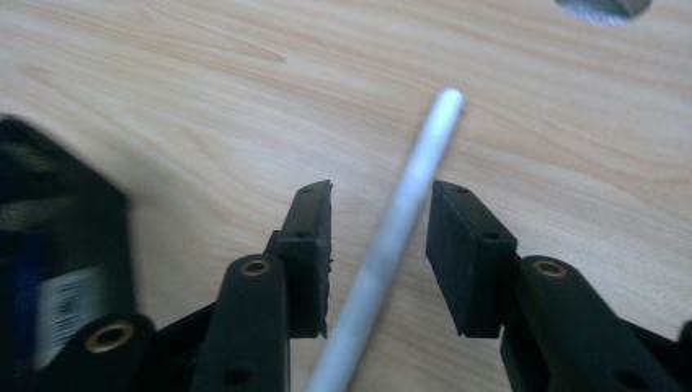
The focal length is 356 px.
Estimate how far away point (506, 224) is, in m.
0.145
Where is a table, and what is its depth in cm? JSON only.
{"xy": [166, 98], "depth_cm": 18.6}
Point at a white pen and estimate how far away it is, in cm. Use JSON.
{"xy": [392, 237], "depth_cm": 13.8}
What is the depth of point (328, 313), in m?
0.138
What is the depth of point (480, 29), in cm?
18.5
